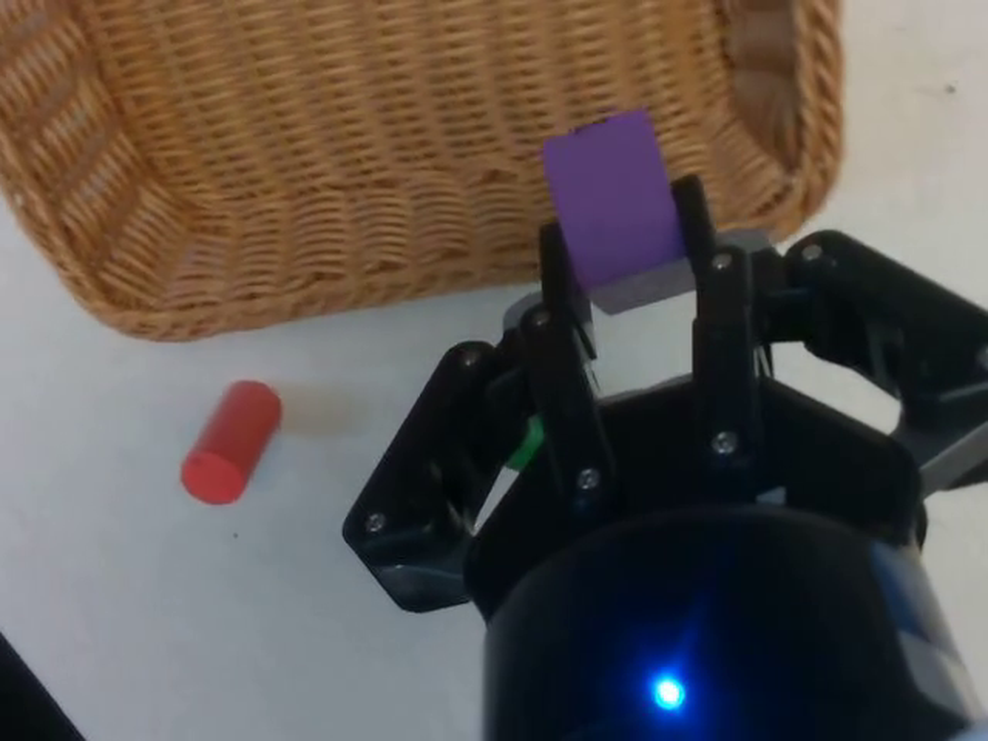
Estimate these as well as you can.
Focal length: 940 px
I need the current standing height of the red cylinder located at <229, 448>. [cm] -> about 5.5 centimetres
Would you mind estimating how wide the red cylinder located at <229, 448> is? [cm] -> about 2.8 centimetres
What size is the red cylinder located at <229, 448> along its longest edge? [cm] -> about 6.4 centimetres
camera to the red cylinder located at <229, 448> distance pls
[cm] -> about 42.2 centimetres
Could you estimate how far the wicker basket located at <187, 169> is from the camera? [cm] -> about 39.4 centimetres
